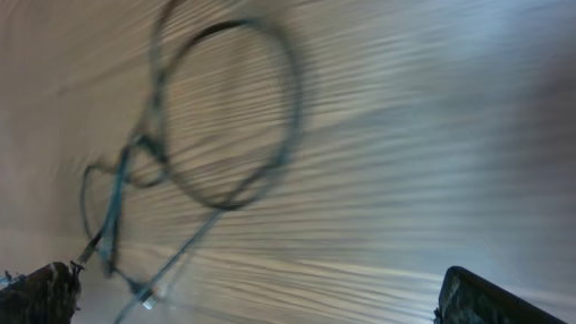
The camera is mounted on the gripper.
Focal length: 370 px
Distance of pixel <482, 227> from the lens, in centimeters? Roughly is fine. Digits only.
24
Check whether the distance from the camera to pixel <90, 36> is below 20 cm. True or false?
false
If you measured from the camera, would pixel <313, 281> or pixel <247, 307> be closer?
pixel <313, 281>
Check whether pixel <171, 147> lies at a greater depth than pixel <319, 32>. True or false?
true
